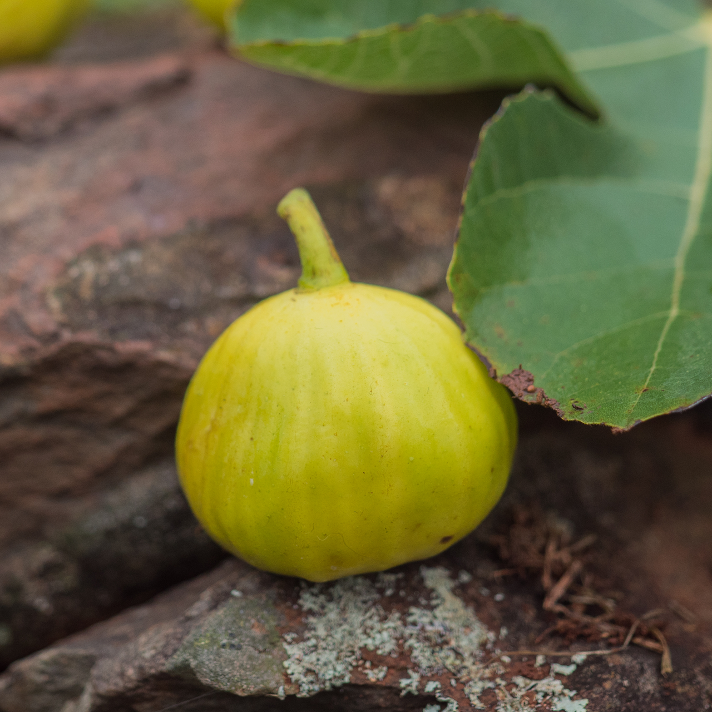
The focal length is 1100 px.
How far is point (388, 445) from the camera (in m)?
0.145
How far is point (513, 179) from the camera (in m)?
0.177
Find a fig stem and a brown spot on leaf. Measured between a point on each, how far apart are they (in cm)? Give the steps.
Fig stem: pixel (312, 242), depth ≈ 16.3 cm
Brown spot on leaf: pixel (528, 389), depth ≈ 15.3 cm
Difference in the image plane ≈ 3.7 cm
Depth difference = 16.3 − 15.3 = 1.0 cm
Distance = √(difference in the image plane² + depth difference²) = √(3.7² + 1.0²) = 3.8 cm
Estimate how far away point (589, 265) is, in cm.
17.1
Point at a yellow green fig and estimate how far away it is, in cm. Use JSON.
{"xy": [342, 425], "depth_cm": 14.5}
